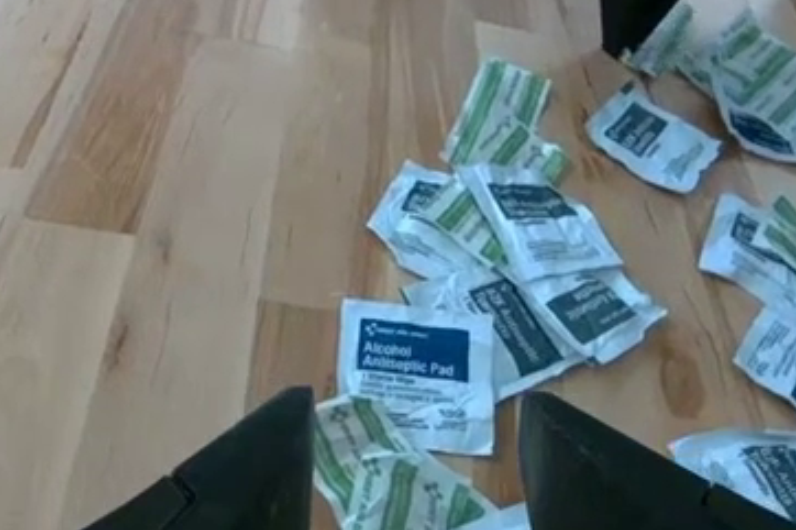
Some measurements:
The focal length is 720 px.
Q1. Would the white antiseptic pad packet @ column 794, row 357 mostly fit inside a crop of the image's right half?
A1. yes

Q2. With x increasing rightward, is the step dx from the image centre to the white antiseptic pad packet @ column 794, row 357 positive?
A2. yes

